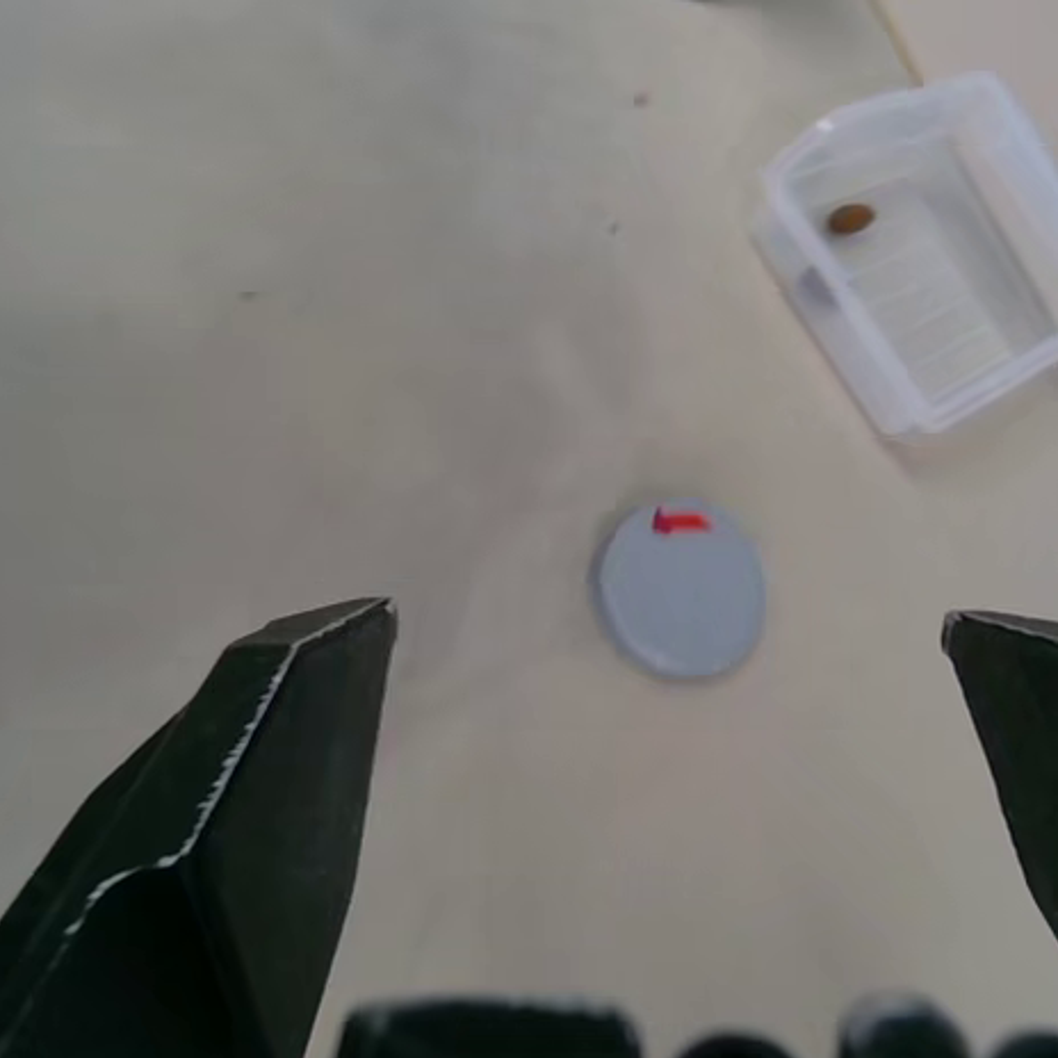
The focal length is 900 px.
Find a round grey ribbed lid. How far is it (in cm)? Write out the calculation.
Pixel: (678, 571)
Opposite edges: (666, 501), (691, 677)
Size in pixels = sqrt((691 - 666)^2 + (677 - 501)^2) = 178 px
True size: about 4.7 cm
Distance = focal length * true size / size in pixels = 900 * 4.7 / 178 = 23.8 cm
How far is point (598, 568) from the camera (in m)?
0.23
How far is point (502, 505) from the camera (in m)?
0.22
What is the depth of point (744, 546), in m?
0.25
